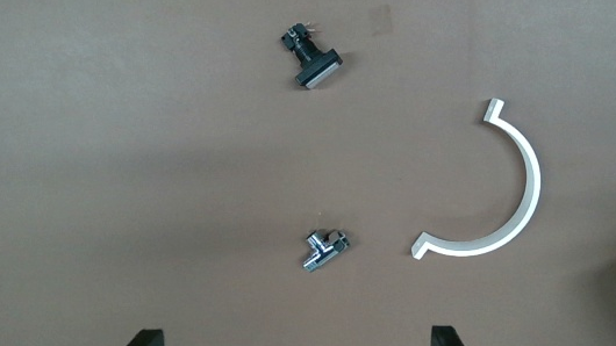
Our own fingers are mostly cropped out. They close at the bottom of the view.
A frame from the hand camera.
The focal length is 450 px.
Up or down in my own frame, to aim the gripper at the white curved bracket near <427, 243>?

Down

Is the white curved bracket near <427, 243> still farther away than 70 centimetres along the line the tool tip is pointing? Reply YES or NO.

NO

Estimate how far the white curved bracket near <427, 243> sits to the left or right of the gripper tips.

Right 119 millimetres

